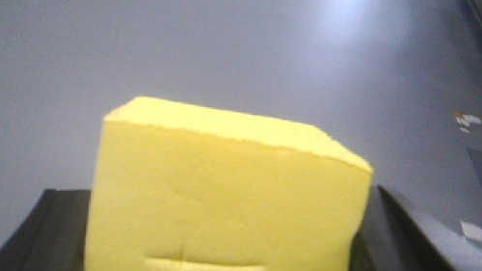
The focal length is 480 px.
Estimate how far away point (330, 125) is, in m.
1.640
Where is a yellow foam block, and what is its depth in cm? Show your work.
Pixel: (227, 214)
Edge pixels: (90, 212), (348, 255)
Size in the image = √((348 − 90)² + (255 − 212)²) = 262 px
Physical size ≈ 5.4 cm
Depth = focal length × physical size / size in the image = 480 × 5.4 / 262 = 9.9 cm
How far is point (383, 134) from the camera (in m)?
1.654
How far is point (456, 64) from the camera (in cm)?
207.3
